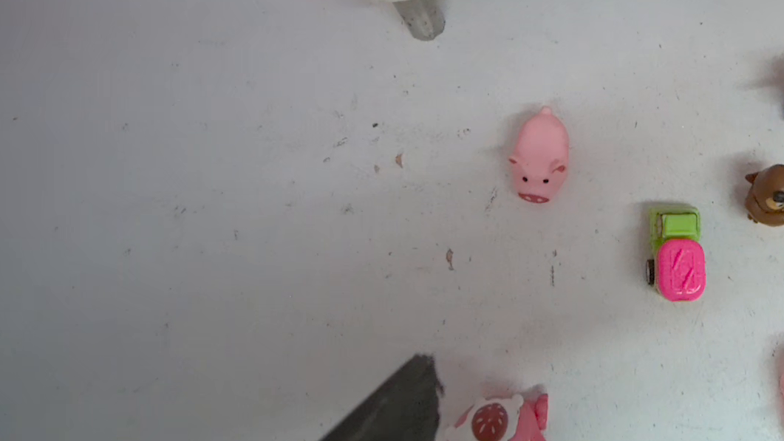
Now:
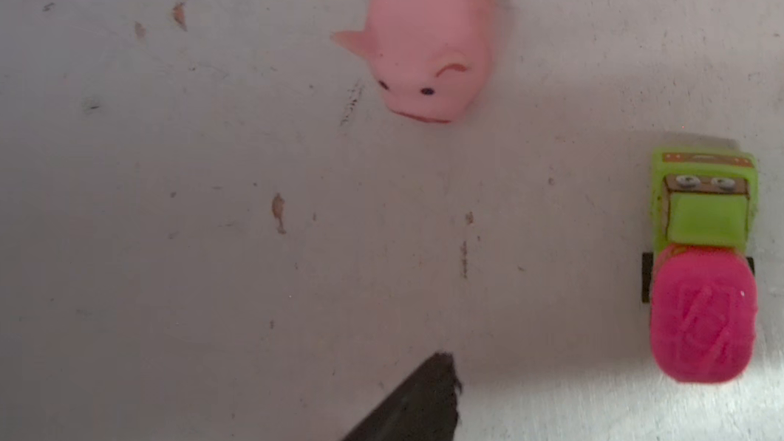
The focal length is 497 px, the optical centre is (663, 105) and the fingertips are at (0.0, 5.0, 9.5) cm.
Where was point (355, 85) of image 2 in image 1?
[493, 189]
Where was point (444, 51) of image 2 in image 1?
[555, 161]
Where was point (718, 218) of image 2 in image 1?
[685, 224]
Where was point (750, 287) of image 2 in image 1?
[703, 256]
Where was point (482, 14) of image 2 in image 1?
[566, 147]
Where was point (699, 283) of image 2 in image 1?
[679, 249]
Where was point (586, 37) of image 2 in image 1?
[610, 160]
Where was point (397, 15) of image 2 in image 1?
[533, 144]
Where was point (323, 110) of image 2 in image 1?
[475, 203]
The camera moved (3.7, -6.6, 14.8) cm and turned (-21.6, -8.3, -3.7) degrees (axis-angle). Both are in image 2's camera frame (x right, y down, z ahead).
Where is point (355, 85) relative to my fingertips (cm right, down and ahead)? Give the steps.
Match in image 1: (493, 189)
Lens distortion: small
Without the rotation = (493, 189) rotated by (21.6, 8.3, 3.7) degrees = (571, -9)
Parallax in x = 571 - 355 = 216 px
Pixels from centre = 571 - 663 = -92 px
Depth = (focal length × move right - pixels from centre × move ahead) / parallax = (497 × 3.7 - (-92) × 14.8) / 216 = (1838.9 - (-1361.6)) / 216 = 3200.5 / 216 = 14.8 cm
Right of the camera = (x - centre x) × depth / focal length = (355 - 663) × 14.8 / 497 = -9.2 cm
Down from the camera = (y - centre y) × depth / focal length = (85 - 105) × 14.8 / 497 = -0.6 cm
Offset = (right, down, depth) - fingertips = (-9.2, -0.6, 14.8) - (0.0, 5.0, 9.5) = (-9.2, -5.6, 5.3) cm
Would closing now pinch that exact spot? no
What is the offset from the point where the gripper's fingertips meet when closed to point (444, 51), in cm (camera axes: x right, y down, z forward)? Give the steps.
Match in image 1: (555, 161)
Lens distortion: small
Without the rotation = (555, 161) rotated by (21.6, 8.3, 3.7) degrees = (630, -34)
Parallax in x = 630 - 444 = 186 px
Pixels from centre = 630 - 663 = -33 px
Depth = (focal length × move right - pixels from centre × move ahead) / parallax = (497 × 3.7 - (-33) × 14.8) / 186 = (1838.9 - (-488.4)) / 186 = 2327.3 / 186 = 12.5 cm
Right of the camera = (x - centre x) × depth / focal length = (444 - 663) × 12.5 / 497 = -5.5 cm
Down from the camera = (y - centre y) × depth / focal length = (51 - 105) × 12.5 / 497 = -1.4 cm
Offset = (right, down, depth) - fingertips = (-5.5, -1.4, 12.5) - (0.0, 5.0, 9.5) = (-5.5, -6.4, 3.0) cm
Would closing now pinch that exact spot? no
